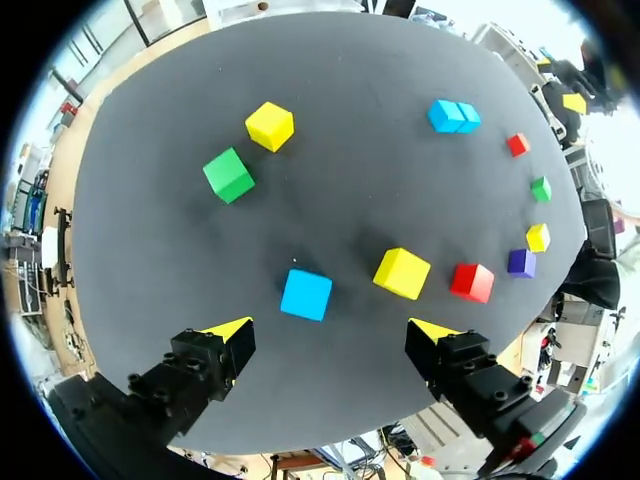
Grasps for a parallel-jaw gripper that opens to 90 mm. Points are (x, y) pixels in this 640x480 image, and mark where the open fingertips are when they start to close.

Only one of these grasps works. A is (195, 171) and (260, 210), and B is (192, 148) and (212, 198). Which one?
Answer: A

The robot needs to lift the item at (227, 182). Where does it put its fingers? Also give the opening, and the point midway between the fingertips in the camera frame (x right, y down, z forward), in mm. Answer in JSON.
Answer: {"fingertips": [[208, 198], [256, 163]], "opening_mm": 53, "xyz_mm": [-84, -55, 162]}

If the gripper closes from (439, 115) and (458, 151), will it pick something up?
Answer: No

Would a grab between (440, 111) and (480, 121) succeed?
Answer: No

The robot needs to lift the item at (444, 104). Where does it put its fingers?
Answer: [[429, 104], [445, 137]]

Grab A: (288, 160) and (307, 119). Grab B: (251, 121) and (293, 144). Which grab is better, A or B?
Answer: B

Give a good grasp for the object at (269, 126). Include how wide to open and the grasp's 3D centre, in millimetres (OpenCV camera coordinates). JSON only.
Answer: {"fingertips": [[262, 162], [297, 113]], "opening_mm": 65, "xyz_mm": [-45, -100, 172]}

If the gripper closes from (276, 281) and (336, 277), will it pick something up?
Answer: Yes

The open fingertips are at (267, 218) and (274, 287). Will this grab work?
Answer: No

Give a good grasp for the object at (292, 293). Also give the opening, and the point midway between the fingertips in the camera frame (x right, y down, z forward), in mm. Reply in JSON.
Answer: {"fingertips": [[273, 282], [338, 300]], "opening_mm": 52, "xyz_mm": [-18, 37, 158]}

